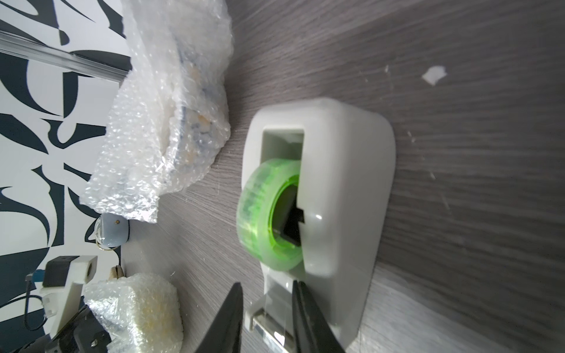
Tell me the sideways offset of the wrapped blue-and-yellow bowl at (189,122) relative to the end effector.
0.061 m left
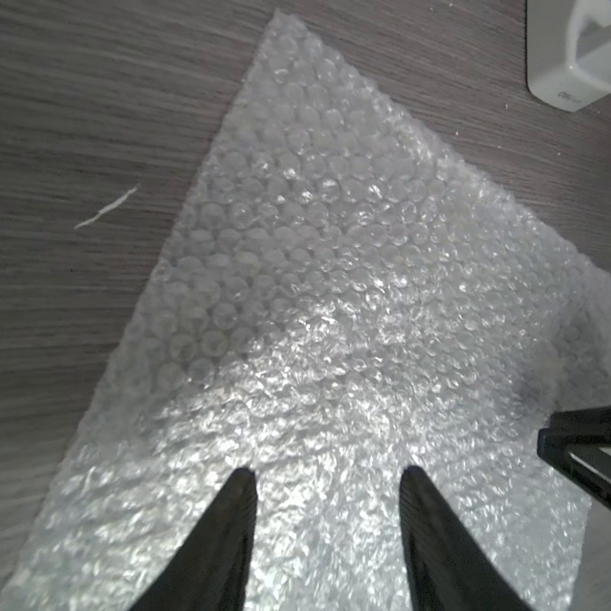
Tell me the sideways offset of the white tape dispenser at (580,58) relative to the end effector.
0.139 m right
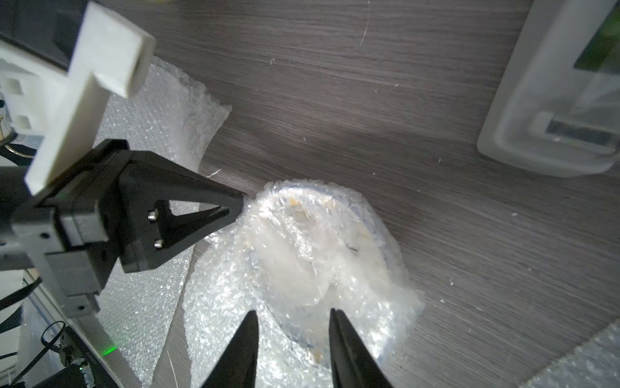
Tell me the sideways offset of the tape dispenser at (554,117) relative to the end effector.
0.128 m right
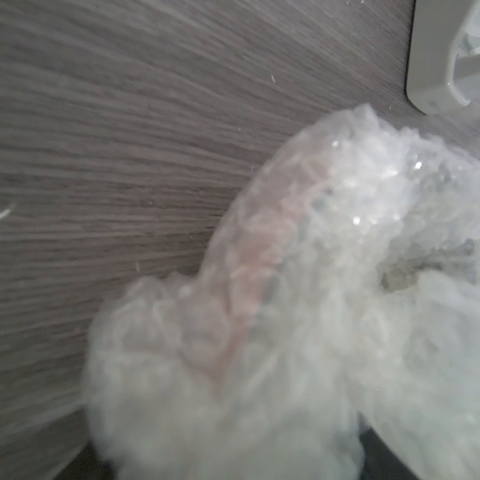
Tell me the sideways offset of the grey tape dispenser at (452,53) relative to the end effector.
0.133 m right
